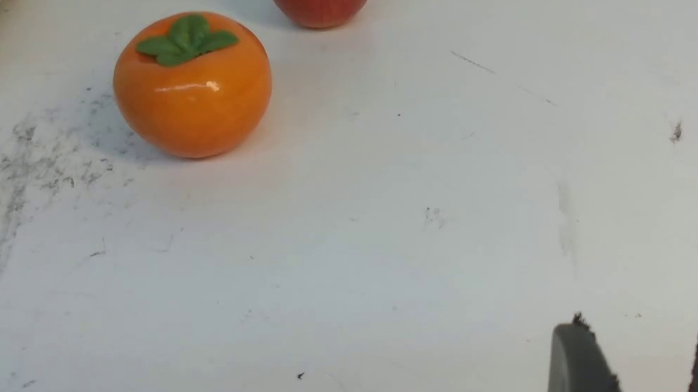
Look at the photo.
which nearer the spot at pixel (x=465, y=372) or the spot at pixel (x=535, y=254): The spot at pixel (x=465, y=372).
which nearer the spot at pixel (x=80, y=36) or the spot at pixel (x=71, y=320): The spot at pixel (x=71, y=320).
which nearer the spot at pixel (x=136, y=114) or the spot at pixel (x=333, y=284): The spot at pixel (x=333, y=284).
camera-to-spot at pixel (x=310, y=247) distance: 308 mm.
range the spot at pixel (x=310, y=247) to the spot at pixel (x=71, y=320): 109 mm.
